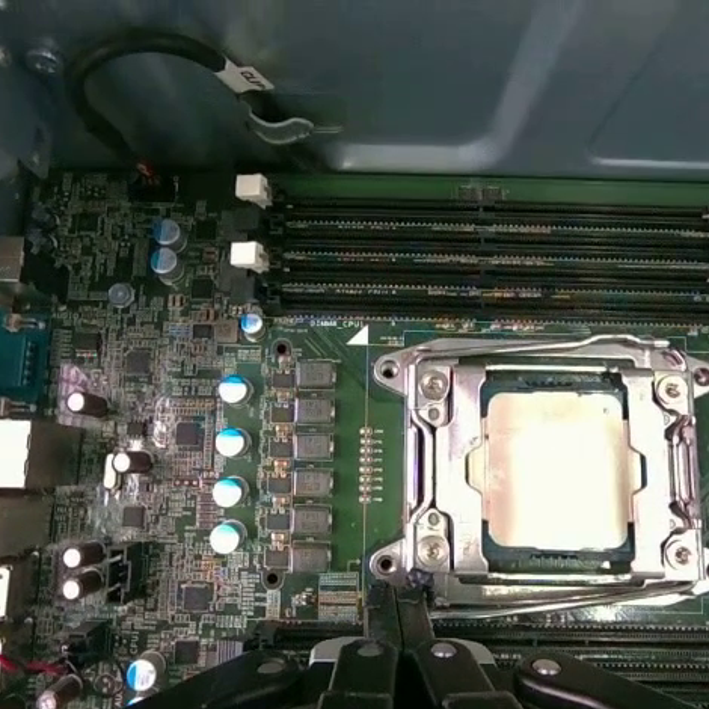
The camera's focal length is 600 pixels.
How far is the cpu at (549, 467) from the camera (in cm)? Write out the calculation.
Real size ≈ 4.4 cm
Endpoints: (549, 391), (549, 549)
Size in the image = 549 − 391 = 158 px
Distance = focal length × real size / size in the image = 600 × 4.4 / 158 = 16.7 cm
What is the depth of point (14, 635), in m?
0.160
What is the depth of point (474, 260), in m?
0.185
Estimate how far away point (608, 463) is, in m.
0.168
